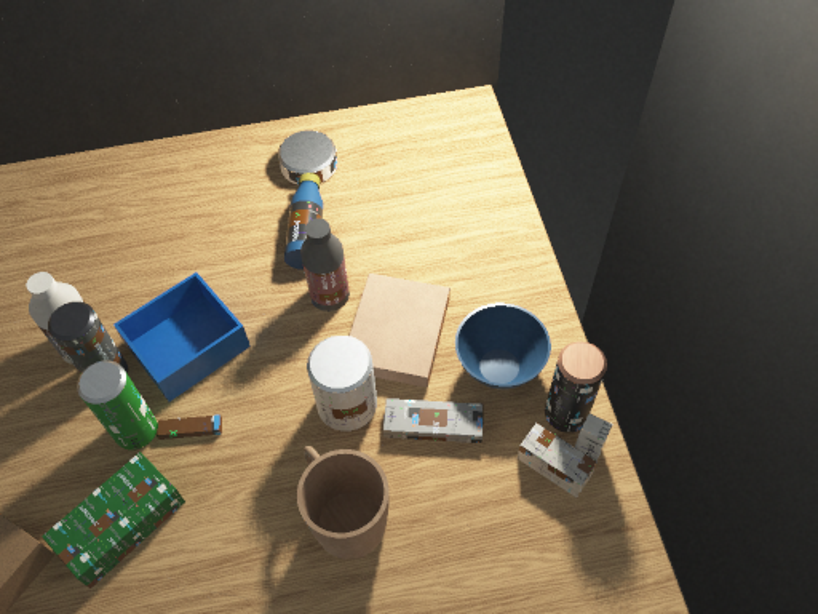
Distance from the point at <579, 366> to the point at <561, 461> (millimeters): 118
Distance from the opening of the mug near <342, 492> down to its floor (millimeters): 96
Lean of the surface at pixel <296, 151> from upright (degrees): 90
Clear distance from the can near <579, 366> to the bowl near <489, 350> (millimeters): 17
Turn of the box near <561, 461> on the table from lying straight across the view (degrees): 37
